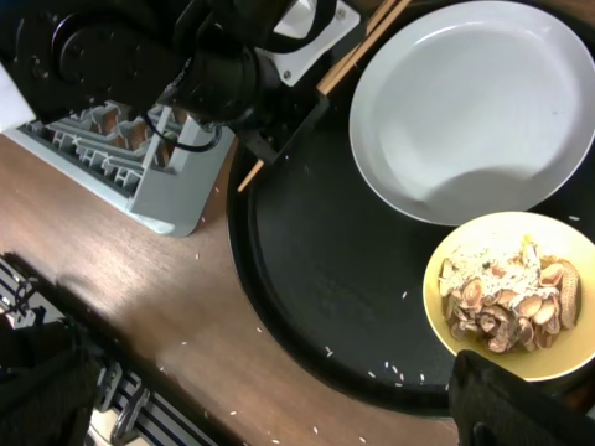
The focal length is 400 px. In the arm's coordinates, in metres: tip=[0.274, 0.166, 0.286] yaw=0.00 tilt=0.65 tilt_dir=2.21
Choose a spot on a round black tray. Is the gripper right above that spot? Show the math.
Round black tray: pixel (324, 285)
Spot straight below the gripper: (406, 284)
Offset right in the picture ≈ -0.078 m
Offset up in the picture ≈ -0.003 m
Picture right, in the arm's axes = (cos(yaw), sin(yaw)) = (cos(0.00), sin(0.00)) = (1.000, 0.000)
Picture up, in the arm's axes = (-sin(yaw), cos(yaw)) = (0.000, 1.000)
Move = offset right × picture right + offset up × picture up = -0.078 × (1.000, 0.000) + (-0.003) × (0.000, 1.000) = (-0.078, -0.003) m
New position = tip + move = (0.274, 0.166) + (-0.078, -0.003) = (0.196, 0.163) m
Length of the move = √((-0.078)² + (-0.003)²) = 0.078 m
Lined up (within 0.02 m)? 0.078 ≥ 0.02, so no
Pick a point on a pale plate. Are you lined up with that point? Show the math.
Pale plate: pixel (472, 104)
Spot straight below the gripper: (406, 284)
Offset right in the picture ≈ 0.058 m
Offset up in the picture ≈ 0.157 m
Picture right, in the arm's axes = (cos(yaw), sin(yaw)) = (cos(0.00), sin(0.00)) = (1.000, 0.000)
Picture up, in the arm's axes = (-sin(yaw), cos(yaw)) = (0.000, 1.000)
Move = offset right × picture right + offset up × picture up = 0.058 × (1.000, 0.000) + 0.157 × (0.000, 1.000) = (0.058, 0.157) m
New position = tip + move = (0.274, 0.166) + (0.058, 0.157) = (0.332, 0.323) m
Length of the move = √(0.058² + 0.157²) = 0.167 m
Lined up (within 0.02 m)? 0.167 ≥ 0.02, so no
